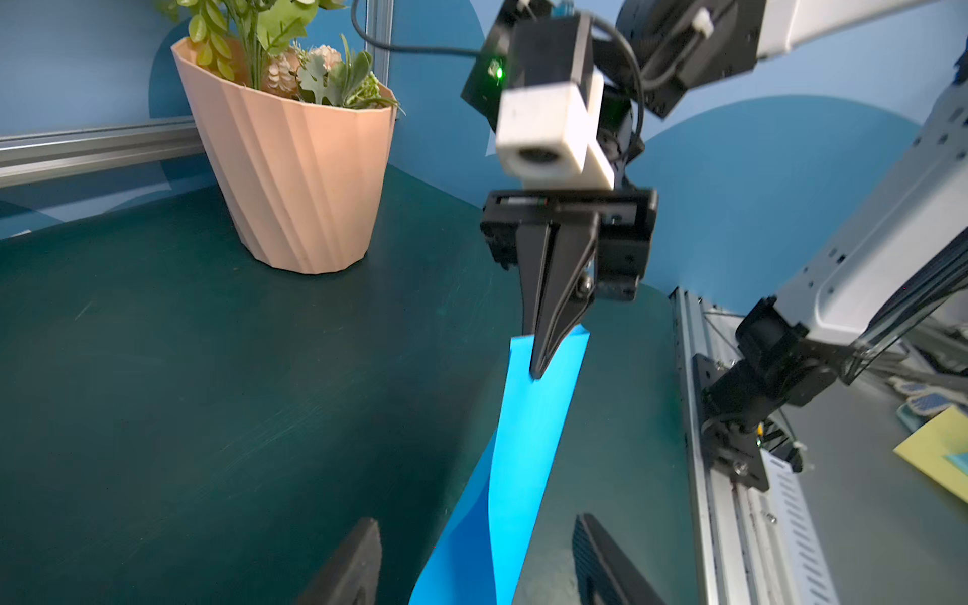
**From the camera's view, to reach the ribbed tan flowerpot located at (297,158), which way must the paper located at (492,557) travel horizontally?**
left

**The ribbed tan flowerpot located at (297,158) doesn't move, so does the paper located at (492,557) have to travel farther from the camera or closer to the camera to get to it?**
farther

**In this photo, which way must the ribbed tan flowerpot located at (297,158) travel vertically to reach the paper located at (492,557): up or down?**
down

